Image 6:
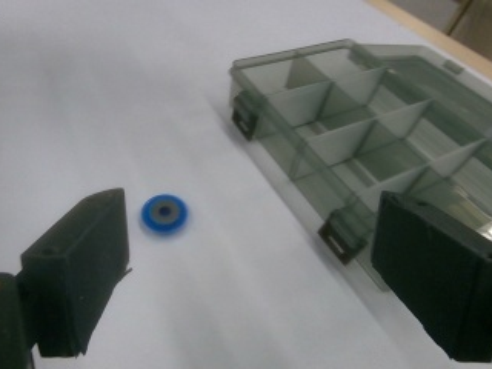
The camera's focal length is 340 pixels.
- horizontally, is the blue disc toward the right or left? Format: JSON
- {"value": "left"}
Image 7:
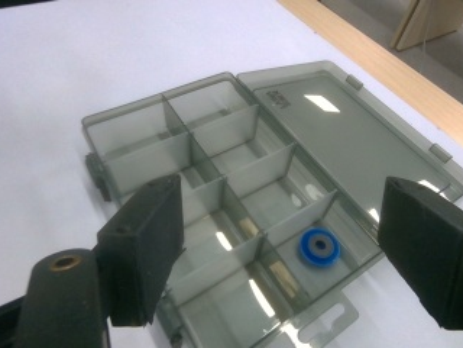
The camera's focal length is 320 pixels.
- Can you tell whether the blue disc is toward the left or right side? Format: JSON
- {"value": "right"}
